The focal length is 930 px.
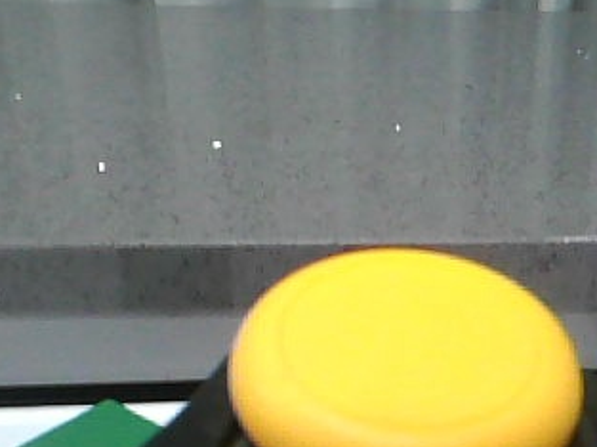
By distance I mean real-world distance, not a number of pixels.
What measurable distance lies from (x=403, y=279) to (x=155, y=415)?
412 mm

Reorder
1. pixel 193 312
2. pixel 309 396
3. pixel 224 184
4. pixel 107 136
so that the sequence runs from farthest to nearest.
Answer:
pixel 107 136 > pixel 224 184 > pixel 193 312 > pixel 309 396

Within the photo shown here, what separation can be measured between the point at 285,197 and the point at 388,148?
10.7 centimetres

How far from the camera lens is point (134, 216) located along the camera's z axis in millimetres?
509

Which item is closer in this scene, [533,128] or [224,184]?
[224,184]

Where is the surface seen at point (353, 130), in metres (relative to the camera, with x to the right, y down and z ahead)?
(0.038, -0.063, 0.641)

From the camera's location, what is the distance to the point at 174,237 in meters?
0.483

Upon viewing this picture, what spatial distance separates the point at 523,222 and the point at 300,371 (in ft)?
1.340

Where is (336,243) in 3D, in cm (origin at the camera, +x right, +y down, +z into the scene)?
(1.9, 1.0, 47.2)

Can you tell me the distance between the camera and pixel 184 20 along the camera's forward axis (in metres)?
0.980

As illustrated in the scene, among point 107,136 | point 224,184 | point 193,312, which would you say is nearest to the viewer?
point 193,312

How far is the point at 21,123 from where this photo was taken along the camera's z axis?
0.661 meters

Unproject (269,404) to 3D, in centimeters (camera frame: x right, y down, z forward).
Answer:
(-0.3, 1.9, 9.8)

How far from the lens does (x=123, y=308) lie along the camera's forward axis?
49.6 cm

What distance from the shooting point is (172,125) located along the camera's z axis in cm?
65.3

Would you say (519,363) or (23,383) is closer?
(519,363)

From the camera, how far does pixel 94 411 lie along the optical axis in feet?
1.397

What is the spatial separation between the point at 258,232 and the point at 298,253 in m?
0.026

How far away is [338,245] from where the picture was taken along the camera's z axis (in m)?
0.472

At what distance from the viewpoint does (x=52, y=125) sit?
656mm

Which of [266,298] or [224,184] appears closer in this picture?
[266,298]

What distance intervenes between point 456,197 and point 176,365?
0.589 feet
